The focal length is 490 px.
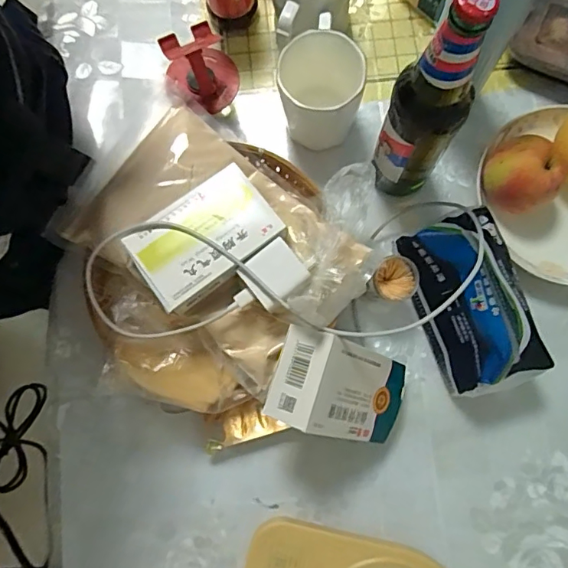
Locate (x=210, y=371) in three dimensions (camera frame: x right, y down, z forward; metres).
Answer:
(-0.071, 0.084, 0.483)

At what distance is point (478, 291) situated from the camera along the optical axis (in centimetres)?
45.5

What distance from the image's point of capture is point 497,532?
49.6 centimetres

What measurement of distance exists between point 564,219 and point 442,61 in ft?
0.978

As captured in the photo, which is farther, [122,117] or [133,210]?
[122,117]

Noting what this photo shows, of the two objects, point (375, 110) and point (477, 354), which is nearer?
point (477, 354)

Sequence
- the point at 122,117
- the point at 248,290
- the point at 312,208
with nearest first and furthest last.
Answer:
1. the point at 248,290
2. the point at 312,208
3. the point at 122,117

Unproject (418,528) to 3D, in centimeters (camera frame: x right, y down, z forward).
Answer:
(13.7, 24.7, 50.2)

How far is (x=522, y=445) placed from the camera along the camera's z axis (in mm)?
507

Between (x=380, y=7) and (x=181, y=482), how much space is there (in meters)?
0.596

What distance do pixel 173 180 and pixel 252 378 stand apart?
0.207m

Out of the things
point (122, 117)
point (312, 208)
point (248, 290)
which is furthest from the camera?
point (122, 117)

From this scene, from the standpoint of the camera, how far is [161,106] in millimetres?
573

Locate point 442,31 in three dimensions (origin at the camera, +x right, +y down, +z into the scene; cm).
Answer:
(10.4, -16.6, 31.5)

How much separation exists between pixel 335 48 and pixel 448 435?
0.418 metres

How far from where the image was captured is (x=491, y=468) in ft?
1.661

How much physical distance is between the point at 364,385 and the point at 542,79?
420 millimetres

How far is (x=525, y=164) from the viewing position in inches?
18.63

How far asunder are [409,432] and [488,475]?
0.293 feet

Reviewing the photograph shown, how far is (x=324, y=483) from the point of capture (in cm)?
51.2

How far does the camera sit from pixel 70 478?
1.720 feet

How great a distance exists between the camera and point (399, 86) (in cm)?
39.5
